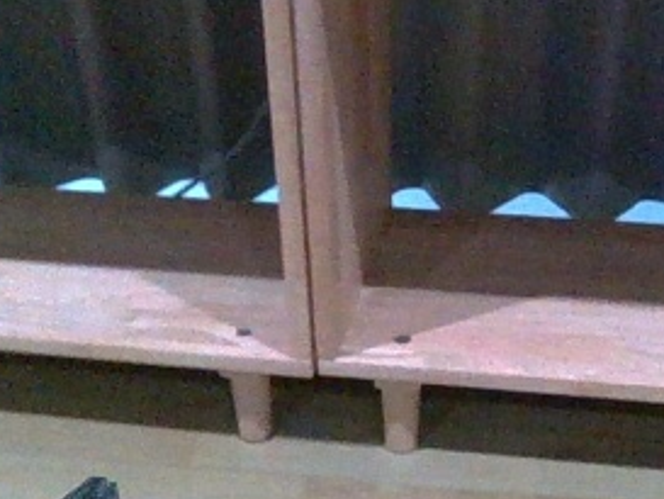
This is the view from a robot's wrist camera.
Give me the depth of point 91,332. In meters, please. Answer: 0.914
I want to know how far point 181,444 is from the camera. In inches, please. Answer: 37.2
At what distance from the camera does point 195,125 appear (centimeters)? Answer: 109.2
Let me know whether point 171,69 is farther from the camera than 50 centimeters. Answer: Yep
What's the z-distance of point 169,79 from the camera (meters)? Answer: 1.075
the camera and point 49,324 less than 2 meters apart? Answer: Yep
